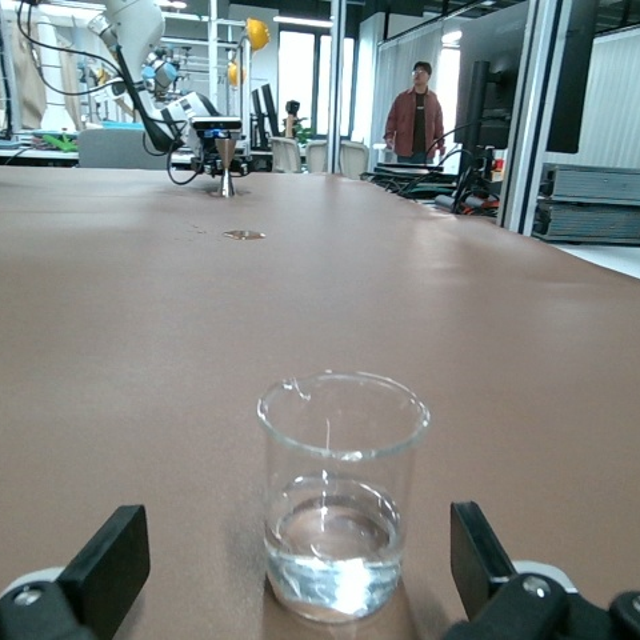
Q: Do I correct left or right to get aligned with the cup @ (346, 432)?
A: Right.
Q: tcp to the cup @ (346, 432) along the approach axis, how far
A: About 78 millimetres.
